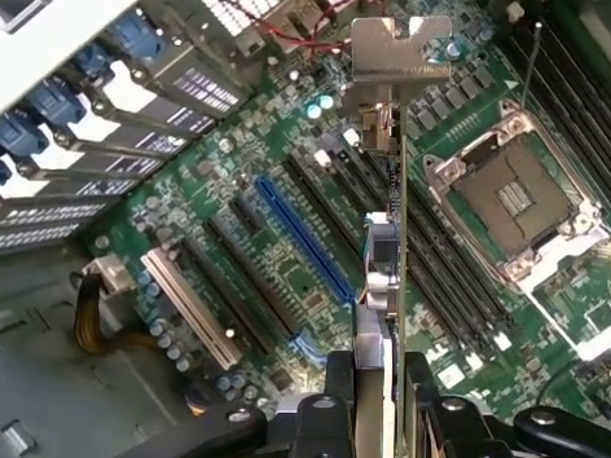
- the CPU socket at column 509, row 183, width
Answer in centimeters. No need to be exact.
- around 8 centimeters
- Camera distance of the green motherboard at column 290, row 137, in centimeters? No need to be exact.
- around 31 centimeters
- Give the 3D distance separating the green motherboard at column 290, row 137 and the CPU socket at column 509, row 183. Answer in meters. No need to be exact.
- around 0.13 meters
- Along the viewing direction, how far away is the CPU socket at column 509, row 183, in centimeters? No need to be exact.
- around 30 centimeters
